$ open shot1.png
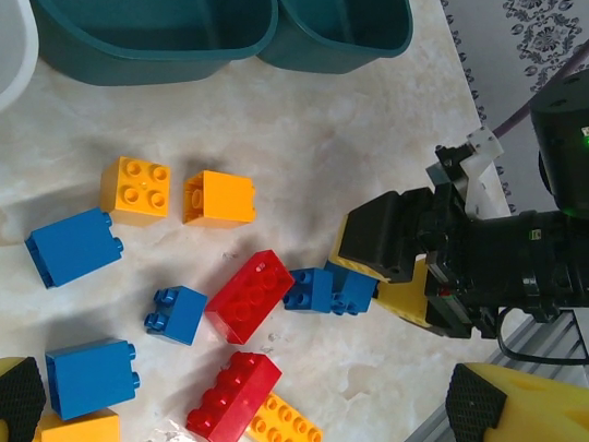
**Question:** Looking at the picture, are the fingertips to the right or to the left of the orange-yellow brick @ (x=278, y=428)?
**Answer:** left

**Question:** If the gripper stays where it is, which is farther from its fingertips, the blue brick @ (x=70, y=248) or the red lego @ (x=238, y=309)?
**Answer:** the red lego

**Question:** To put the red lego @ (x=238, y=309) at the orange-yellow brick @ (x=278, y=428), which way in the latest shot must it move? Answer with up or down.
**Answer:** down

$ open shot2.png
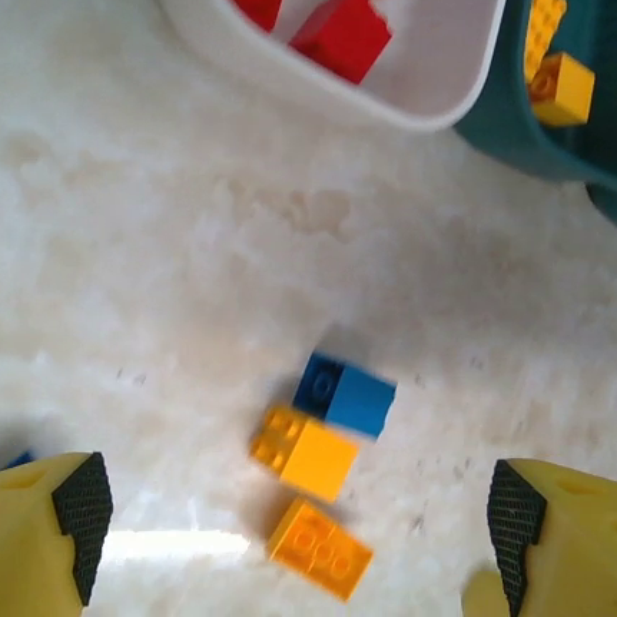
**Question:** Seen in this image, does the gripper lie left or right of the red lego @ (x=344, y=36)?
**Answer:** left

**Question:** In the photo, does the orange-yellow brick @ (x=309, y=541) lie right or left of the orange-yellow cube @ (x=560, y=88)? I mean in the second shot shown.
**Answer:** left

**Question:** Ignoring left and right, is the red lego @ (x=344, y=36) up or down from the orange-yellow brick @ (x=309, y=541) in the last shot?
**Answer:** up

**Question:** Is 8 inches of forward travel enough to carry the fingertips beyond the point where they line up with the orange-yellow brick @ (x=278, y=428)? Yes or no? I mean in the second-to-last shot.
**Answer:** yes

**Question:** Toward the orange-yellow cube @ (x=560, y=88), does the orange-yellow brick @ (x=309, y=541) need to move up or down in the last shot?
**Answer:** up

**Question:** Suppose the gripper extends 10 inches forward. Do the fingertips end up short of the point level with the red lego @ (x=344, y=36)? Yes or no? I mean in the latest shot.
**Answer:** no

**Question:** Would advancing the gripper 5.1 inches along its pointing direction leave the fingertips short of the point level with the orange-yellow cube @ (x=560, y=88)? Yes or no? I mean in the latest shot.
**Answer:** yes

